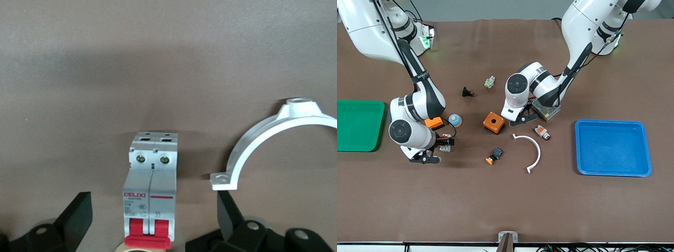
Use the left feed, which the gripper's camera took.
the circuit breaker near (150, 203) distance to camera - 6 in
